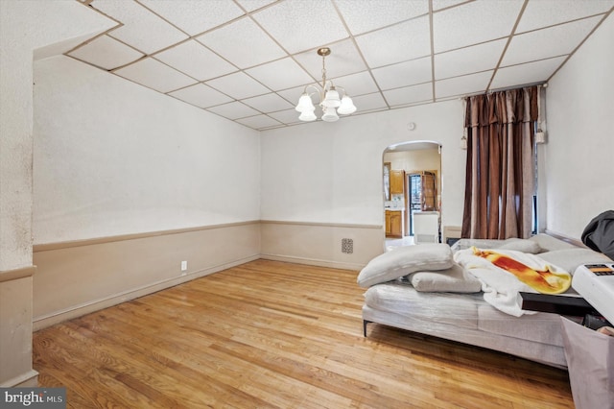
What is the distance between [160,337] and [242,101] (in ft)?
10.3

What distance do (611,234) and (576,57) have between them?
189 centimetres

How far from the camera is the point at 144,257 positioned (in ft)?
10.9

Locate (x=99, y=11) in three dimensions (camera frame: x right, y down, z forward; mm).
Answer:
(-1623, -1510, 2016)

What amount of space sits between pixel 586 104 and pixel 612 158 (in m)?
0.69

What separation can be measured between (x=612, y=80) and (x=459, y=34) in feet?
3.97

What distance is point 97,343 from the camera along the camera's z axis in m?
2.19

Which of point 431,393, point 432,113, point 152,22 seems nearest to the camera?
point 431,393

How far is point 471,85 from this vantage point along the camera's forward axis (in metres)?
3.33

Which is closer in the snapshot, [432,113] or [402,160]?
[432,113]

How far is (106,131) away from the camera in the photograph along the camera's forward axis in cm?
296

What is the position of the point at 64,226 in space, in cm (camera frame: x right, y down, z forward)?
(-245, 22, 261)

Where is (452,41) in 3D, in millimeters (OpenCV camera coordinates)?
(1350, -1510, 2396)

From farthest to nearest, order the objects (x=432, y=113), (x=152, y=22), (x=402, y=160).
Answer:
(x=402, y=160) → (x=432, y=113) → (x=152, y=22)

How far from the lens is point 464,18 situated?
2.09 m

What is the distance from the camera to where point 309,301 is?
3.06 m

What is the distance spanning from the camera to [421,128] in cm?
404

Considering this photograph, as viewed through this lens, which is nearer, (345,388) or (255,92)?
(345,388)

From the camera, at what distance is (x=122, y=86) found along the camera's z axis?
10.2ft

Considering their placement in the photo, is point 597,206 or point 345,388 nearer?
point 345,388

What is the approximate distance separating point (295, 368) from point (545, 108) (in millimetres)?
4211

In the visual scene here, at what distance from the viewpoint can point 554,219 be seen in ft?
10.2

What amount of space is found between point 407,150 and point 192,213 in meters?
6.93
